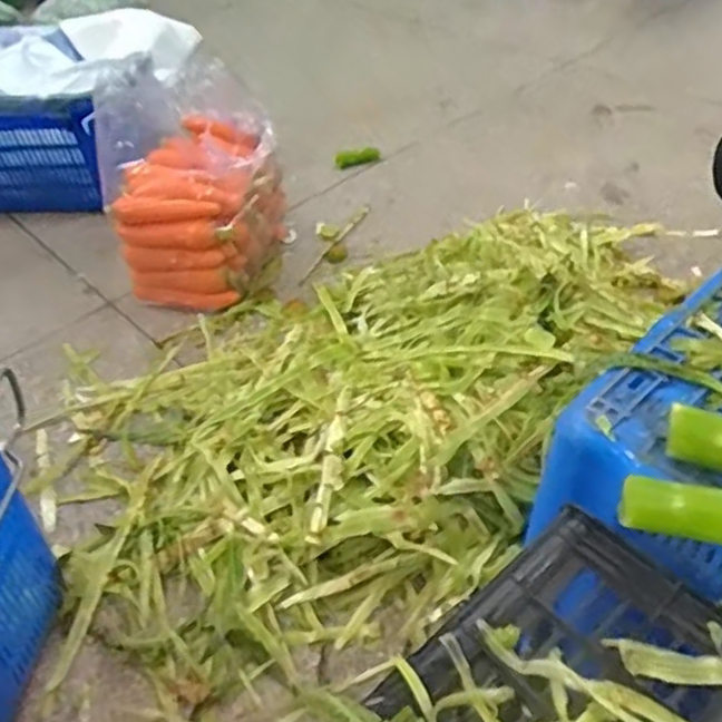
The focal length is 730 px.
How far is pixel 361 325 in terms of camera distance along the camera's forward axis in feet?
4.065

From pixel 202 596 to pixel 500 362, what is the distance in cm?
49.4

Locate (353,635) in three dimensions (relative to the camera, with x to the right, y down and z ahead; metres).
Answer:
(-0.009, 0.331, 0.885)

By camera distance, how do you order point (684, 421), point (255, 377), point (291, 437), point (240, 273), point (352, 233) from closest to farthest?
1. point (684, 421)
2. point (291, 437)
3. point (255, 377)
4. point (240, 273)
5. point (352, 233)

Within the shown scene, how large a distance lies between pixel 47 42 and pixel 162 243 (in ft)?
1.707

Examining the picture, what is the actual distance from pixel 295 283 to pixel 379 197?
308 millimetres

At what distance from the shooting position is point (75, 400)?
1190 millimetres

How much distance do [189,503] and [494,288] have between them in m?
0.522

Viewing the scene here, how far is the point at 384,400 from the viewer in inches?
40.67

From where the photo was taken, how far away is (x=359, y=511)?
3.020ft

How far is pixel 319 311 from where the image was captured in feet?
4.232

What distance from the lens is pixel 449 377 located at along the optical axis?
1.020 metres

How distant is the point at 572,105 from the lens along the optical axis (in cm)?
177.9

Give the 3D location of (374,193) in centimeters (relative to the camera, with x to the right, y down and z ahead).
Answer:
(2.9, -35.3, 154.8)

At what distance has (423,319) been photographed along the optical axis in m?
1.134

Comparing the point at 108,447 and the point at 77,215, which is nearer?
the point at 108,447

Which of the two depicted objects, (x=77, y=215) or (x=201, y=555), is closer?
(x=201, y=555)

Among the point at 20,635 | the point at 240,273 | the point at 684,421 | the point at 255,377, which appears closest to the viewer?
the point at 684,421

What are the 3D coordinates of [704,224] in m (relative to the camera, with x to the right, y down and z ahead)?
(0.678, -0.269, 1.449)

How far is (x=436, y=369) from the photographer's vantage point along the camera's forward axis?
3.378ft

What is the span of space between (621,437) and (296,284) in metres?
0.825

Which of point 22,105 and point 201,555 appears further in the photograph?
point 22,105

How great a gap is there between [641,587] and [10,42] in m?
1.517
